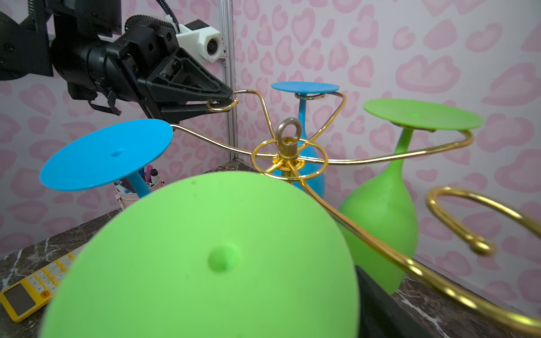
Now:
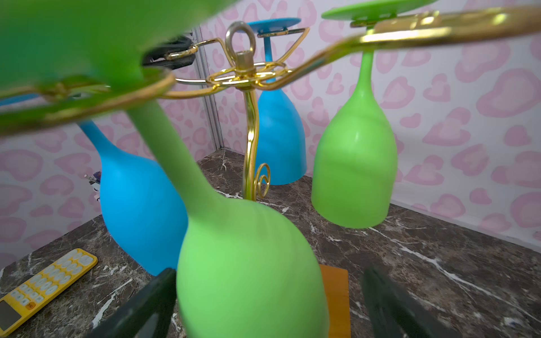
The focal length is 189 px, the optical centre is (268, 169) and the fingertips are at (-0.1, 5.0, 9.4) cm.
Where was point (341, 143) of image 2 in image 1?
[366, 217]
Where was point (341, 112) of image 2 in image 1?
[367, 189]
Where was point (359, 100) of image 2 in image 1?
[388, 188]
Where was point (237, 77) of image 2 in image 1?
[280, 161]
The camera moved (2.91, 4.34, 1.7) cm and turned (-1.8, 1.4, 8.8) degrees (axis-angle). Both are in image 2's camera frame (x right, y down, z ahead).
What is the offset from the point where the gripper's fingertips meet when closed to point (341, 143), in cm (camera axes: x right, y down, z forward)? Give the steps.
In image 1: (366, 217)
Lens distortion: small, but non-square pixels can throw off triangulation
Depth ≈ 18.1 cm
Right of the camera = (x − centre x) × depth / focal length = (341 − 268) × 18.1 / 189 = 7.0 cm
Down from the camera = (y − centre y) × depth / focal length = (143 − 169) × 18.1 / 189 = -2.5 cm
Offset = (right, down, depth) − fingertips = (7.0, -2.5, 18.1) − (-0.1, 5.0, 9.4) = (7.1, -7.5, 8.7) cm
Between the fingers? no
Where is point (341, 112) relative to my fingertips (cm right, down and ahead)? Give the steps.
In image 1: (367, 189)
Lens distortion: small, but non-square pixels can throw off triangulation
Depth ≈ 19.0 cm
Right of the camera ≈ 7.3 cm
Down from the camera ≈ -5.4 cm
Offset = (right, down, depth) − fingertips = (7.3, -5.4, 19.0) − (-0.1, 5.0, 9.4) = (7.4, -10.4, 9.6) cm
Between the fingers? no
